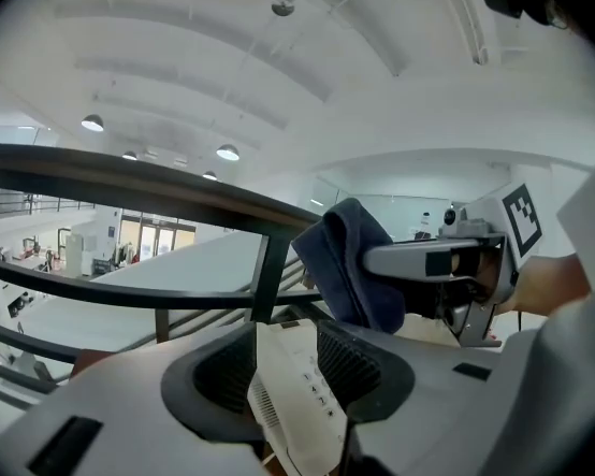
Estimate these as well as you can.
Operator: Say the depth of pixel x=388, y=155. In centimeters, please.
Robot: 218.7cm
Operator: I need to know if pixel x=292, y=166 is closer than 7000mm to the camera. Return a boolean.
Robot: True
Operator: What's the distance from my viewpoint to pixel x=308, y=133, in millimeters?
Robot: 3707mm
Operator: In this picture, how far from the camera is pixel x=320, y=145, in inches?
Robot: 130.8in
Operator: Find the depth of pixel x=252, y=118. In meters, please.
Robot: 4.262m
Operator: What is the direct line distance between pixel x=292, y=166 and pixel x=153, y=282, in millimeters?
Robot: 3909mm
